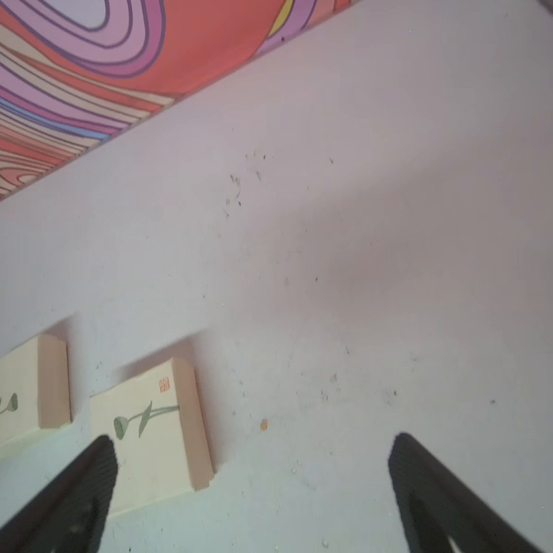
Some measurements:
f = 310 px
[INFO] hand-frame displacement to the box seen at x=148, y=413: 3 inches to the left / 4 inches down / 4 inches forward
